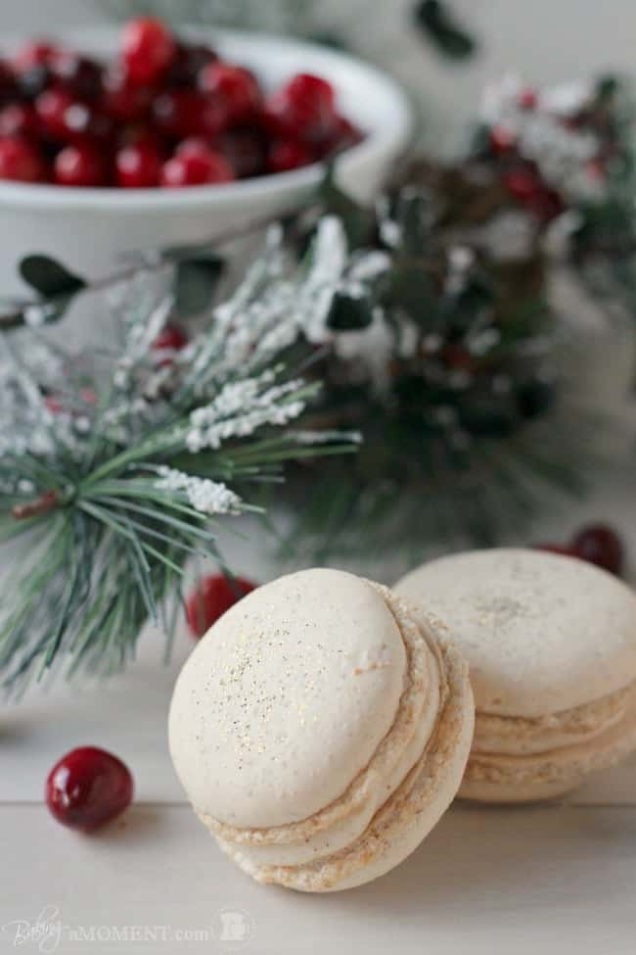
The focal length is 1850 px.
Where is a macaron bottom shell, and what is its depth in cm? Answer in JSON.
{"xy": [397, 808], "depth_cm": 28.0}
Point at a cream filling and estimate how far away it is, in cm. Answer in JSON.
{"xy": [355, 818], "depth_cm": 27.6}
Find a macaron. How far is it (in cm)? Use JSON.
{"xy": [321, 731], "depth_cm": 27.6}
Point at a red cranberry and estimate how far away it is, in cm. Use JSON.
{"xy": [88, 788], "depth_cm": 30.1}
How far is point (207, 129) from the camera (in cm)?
41.4
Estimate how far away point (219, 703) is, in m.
0.288
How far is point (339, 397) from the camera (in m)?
0.401
